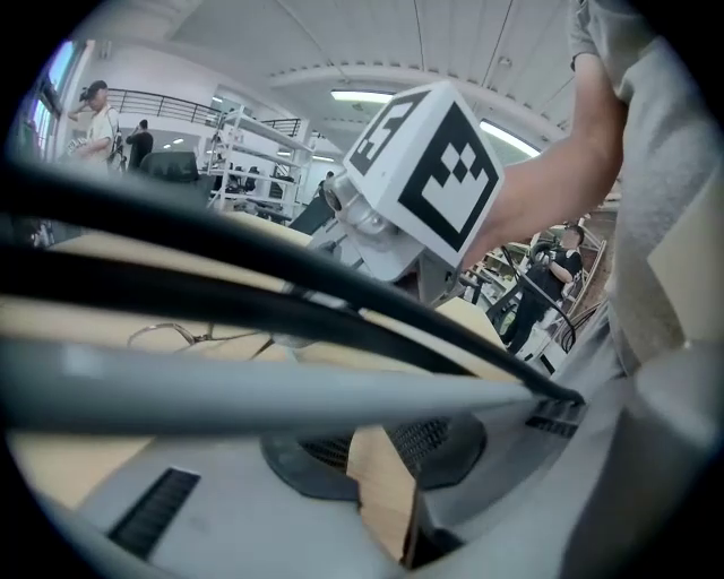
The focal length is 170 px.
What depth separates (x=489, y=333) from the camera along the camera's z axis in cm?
33.5

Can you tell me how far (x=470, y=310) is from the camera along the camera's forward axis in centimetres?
41.5
